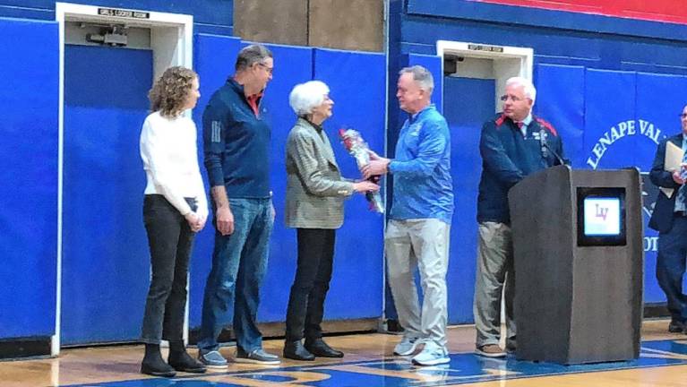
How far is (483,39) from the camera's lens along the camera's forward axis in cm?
988

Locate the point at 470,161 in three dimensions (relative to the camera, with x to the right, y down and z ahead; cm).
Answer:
(98, -24, 988)

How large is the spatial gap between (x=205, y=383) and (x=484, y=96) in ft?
14.1

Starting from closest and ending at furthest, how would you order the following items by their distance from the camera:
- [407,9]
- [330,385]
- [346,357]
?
[330,385] < [346,357] < [407,9]

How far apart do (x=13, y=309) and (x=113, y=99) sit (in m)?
1.51

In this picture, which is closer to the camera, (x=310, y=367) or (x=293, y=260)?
(x=310, y=367)

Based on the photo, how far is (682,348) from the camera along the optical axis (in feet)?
28.5

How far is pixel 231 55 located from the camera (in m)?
8.40

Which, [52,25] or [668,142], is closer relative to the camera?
[52,25]

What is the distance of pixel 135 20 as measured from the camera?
26.4ft

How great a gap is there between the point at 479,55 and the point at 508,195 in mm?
2340

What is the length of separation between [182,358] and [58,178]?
4.55 feet

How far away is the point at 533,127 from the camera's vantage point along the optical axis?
318 inches

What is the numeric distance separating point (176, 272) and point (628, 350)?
9.16 ft

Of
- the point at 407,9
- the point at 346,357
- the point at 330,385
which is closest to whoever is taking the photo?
the point at 330,385

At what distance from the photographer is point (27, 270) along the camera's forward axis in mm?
7512

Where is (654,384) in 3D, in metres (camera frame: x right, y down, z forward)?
(1.65, 1.02, 6.85)

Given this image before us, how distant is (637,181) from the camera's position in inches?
304

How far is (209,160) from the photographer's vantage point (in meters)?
7.14

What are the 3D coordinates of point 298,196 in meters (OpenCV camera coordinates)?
(-0.27, 0.02, 7.65)

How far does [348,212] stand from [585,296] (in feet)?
6.95

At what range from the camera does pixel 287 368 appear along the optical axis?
289 inches

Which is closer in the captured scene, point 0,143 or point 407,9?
point 0,143
